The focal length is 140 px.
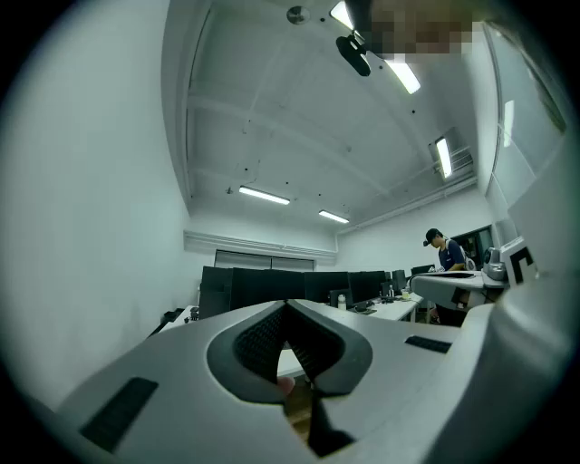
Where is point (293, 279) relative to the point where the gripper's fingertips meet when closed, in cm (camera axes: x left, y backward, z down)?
(-2.9, -87.5, 29.5)

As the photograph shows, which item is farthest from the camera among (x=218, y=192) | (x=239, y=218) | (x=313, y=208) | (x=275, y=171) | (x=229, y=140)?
(x=313, y=208)

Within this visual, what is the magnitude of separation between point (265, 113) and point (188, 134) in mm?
1494

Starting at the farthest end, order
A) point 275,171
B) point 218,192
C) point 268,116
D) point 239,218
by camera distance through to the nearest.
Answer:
point 239,218 → point 218,192 → point 275,171 → point 268,116

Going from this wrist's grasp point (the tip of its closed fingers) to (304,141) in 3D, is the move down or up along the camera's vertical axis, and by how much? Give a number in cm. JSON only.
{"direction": "up", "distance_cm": 173.9}

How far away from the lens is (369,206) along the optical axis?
4340 mm

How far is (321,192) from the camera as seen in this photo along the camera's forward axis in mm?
3819

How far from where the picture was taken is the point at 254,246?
399.6cm

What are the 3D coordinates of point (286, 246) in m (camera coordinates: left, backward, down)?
(0.045, -4.282, 0.421)

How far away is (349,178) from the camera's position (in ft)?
10.810

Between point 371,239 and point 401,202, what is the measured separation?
1.567 metres

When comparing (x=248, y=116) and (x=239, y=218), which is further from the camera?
(x=239, y=218)

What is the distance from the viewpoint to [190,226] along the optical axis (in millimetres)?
3353

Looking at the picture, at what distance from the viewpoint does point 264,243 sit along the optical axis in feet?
13.121

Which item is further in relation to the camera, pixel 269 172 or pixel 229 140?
pixel 269 172

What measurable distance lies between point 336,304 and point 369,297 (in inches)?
14.52

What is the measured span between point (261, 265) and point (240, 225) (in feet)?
4.713

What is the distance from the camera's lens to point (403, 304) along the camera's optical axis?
1.289m

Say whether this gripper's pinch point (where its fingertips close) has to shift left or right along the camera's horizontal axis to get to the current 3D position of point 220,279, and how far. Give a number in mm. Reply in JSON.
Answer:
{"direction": "left", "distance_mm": 581}

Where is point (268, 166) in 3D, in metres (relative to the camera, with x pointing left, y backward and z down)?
(0.450, -2.965, -1.537)

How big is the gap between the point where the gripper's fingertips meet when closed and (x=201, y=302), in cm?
101.8

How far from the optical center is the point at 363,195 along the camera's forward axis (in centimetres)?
385.9

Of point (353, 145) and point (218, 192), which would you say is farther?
point (218, 192)

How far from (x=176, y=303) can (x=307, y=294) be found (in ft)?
10.437

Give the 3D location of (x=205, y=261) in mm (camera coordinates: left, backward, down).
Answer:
(2322, -3463, 807)

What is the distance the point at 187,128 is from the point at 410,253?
5934 millimetres

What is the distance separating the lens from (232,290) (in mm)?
781
